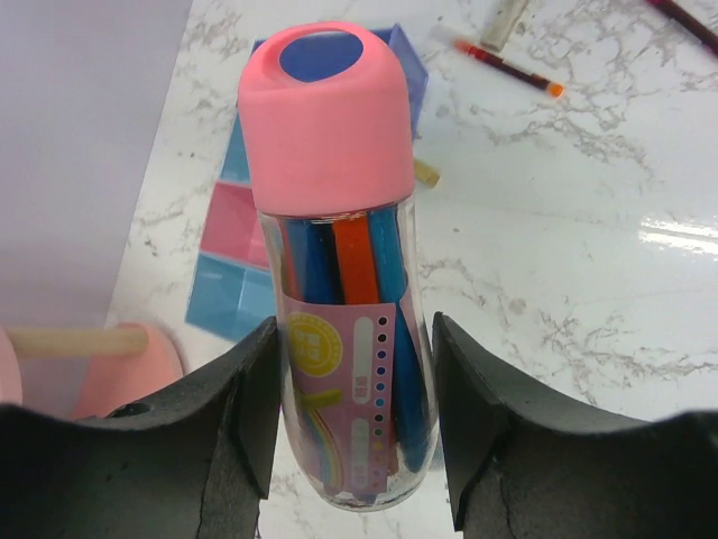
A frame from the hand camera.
If you measured from the camera, would the pink cap @ <327, 112> or the point at <534, 206> be closer?
Answer: the pink cap @ <327, 112>
Camera distance of the point at <572, 63>?
Answer: 36.4 cm
How far is the pink cap @ <327, 112> to the point at <572, 63>?
Answer: 35.5 cm
i need the depth for the point at <365, 192>
Answer: 10.0 cm
Checking: how far is the point at <632, 60> from my camera right now?
Answer: 34.3 cm
